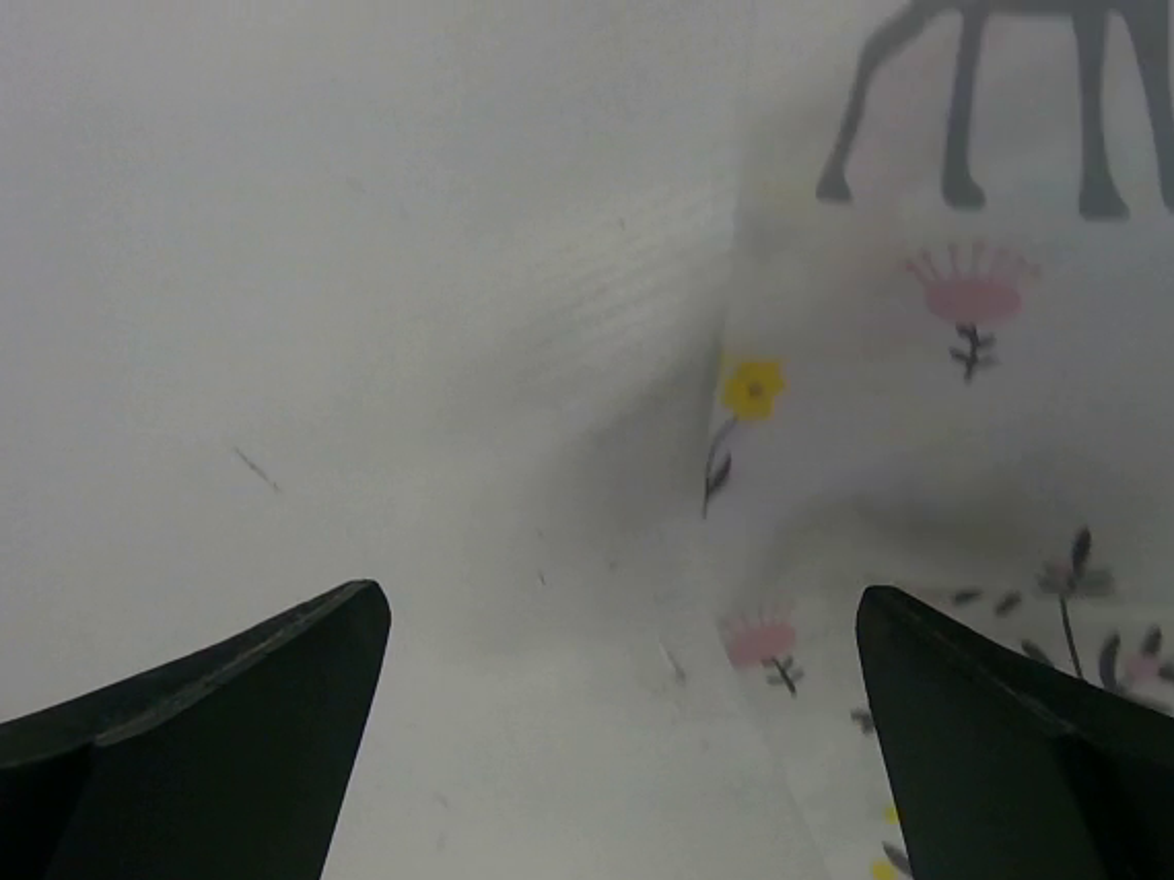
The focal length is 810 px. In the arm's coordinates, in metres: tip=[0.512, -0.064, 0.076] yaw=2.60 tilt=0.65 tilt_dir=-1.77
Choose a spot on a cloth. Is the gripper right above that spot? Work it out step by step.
Cloth: at (1018, 396)
Going straight down, the gripper lands at: (678, 523)
Error right in the image ≈ 0.071 m
Error up in the image ≈ 0.035 m
Image right, in the arm's axes = (cos(yaw), sin(yaw)) = (cos(2.60), sin(2.60)) = (-0.857, 0.516)
Image up, in the arm's axes = (-sin(yaw), cos(yaw)) = (-0.516, -0.857)
Move = error right · image right + error up · image up = 0.071 · (-0.857, 0.516) + 0.035 · (-0.516, -0.857) = (-0.079, 0.007) m
New position = tip + move = (0.512, -0.064) + (-0.079, 0.007) = (0.433, -0.057) m
Distance to move = √((-0.079)² + 0.007²) = 0.079 m
Lined up (within 0.02 m)? 0.079 ≥ 0.02, so no
